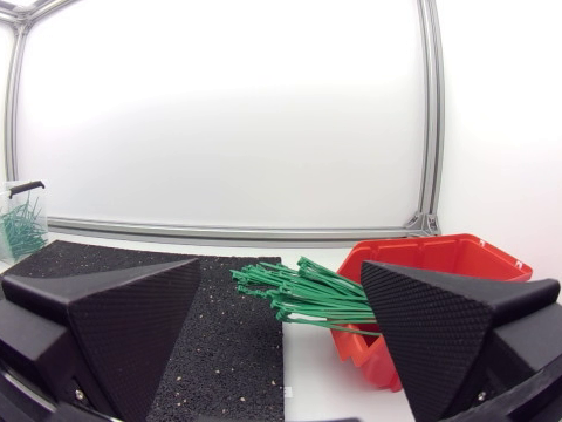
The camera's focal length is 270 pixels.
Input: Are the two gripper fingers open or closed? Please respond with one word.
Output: Open
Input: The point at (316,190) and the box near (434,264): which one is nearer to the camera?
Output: The box near (434,264), it seems.
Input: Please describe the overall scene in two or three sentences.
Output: A black two-fingered gripper faces a white-walled enclosure with a metal frame. A bundle of thin green strips extends from a red bin on the right, beside a black speckled mat. At the far left, a clear container holds more green strips.
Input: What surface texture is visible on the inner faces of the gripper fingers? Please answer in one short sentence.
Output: The inner faces of the gripper fingers have a fine, grid-like texture.
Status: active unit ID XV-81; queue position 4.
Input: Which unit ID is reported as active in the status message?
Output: Unit ID XV-81
